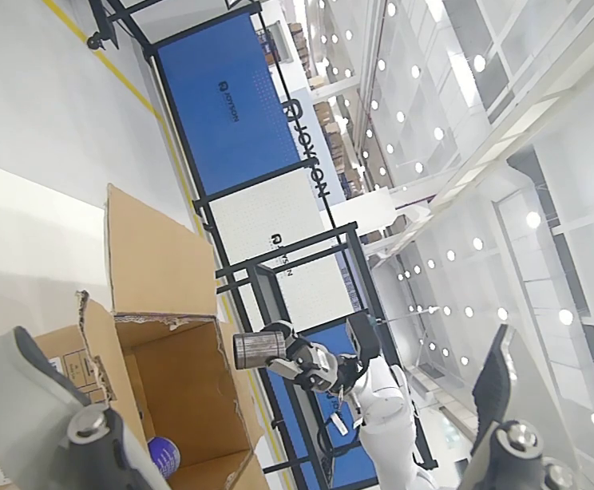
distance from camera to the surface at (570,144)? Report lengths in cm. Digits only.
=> 473.4
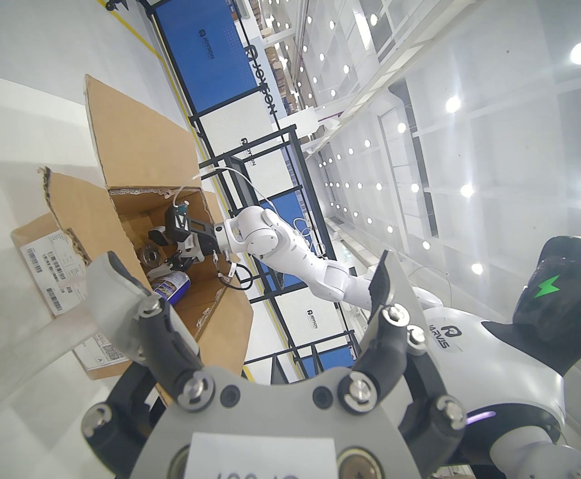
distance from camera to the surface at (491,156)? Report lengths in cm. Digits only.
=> 351.0
